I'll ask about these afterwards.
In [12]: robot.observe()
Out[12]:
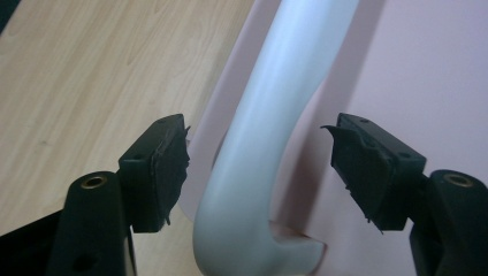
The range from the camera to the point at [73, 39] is 0.319m.
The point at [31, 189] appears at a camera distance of 0.290m.
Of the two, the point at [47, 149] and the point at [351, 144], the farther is the point at [47, 149].
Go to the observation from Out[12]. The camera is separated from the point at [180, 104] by 0.295m.
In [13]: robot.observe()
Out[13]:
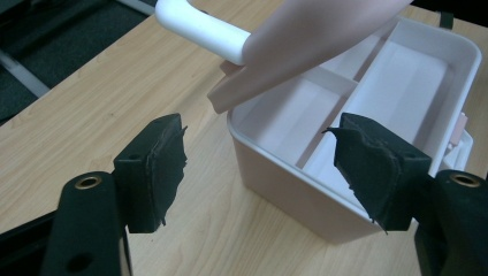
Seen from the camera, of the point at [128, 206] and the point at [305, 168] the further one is the point at [305, 168].
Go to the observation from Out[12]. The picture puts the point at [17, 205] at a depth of 0.287m.
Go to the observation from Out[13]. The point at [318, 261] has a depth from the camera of 0.267m.
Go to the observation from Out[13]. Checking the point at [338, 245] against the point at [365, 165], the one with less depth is the point at [365, 165].
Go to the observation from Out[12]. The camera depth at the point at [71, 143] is 0.296m.
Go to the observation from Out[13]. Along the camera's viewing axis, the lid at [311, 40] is 0.092m out.
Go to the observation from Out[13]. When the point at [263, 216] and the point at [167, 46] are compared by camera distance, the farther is the point at [167, 46].
